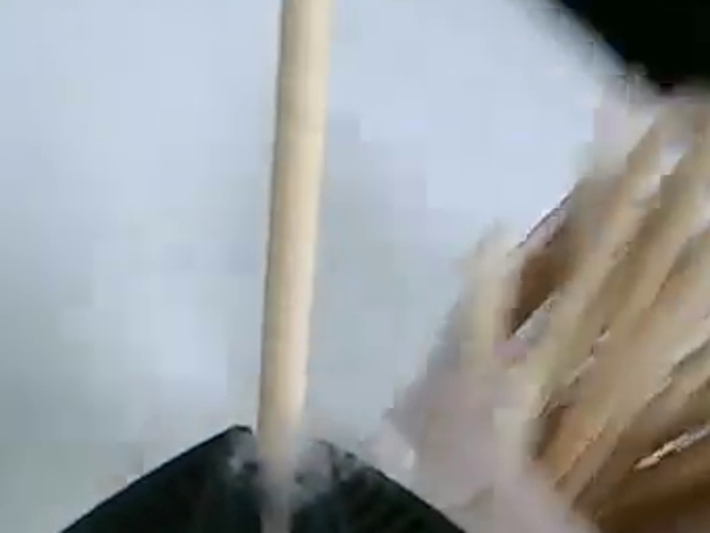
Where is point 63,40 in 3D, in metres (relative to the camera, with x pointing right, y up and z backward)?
(-0.119, 0.092, -0.385)

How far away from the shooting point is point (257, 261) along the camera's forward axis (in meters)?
0.359

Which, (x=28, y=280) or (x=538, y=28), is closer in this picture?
(x=28, y=280)

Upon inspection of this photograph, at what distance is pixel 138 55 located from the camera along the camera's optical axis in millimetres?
393

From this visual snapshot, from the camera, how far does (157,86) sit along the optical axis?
0.388 m

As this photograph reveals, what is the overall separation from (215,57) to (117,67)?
43 mm

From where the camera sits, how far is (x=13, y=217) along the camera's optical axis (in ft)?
1.105

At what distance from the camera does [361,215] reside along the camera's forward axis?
1.264 ft

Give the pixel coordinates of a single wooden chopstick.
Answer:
(298, 119)

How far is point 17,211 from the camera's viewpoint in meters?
0.339

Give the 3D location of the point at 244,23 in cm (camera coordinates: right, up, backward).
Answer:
(-4.9, 10.7, -41.9)

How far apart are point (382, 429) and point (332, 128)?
0.137 m

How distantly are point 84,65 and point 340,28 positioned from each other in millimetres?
120

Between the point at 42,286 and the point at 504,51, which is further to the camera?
the point at 504,51

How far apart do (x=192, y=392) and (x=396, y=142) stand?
0.151 m

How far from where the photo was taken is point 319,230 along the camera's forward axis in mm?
375

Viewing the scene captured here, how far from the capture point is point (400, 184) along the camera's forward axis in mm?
399
